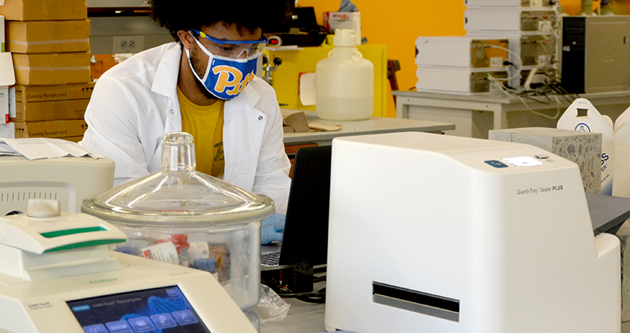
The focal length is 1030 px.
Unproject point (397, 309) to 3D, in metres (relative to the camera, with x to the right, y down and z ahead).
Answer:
(0.12, 0.21, 1.55)

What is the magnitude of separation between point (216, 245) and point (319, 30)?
161 inches

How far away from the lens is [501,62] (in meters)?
5.68

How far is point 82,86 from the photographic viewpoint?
387 centimetres

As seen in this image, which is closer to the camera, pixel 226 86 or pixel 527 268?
pixel 527 268

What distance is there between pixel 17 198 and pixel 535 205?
0.75 meters

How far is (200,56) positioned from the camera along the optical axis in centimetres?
246

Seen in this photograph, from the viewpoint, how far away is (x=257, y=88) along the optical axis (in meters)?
2.83

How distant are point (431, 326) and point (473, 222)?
17 centimetres

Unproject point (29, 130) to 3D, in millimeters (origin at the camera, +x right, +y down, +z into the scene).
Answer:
(-1048, -133, 3723)

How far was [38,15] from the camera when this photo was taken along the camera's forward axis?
367 centimetres

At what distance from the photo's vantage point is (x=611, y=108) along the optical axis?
19.2 feet

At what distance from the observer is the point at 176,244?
1.45 meters

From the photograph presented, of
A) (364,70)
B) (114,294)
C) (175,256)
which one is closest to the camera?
(114,294)

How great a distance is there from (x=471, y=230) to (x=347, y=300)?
26cm

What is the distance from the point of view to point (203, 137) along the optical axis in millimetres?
2674

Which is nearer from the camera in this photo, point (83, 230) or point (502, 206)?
point (83, 230)

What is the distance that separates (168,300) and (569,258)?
2.08 feet

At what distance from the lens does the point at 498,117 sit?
5442 millimetres

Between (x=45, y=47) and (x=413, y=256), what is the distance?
2.52m

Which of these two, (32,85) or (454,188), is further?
(32,85)

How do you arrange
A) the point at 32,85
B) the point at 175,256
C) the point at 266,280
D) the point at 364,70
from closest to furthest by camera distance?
1. the point at 175,256
2. the point at 266,280
3. the point at 32,85
4. the point at 364,70

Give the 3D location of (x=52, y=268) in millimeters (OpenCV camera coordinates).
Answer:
(-303, 118, 1176)
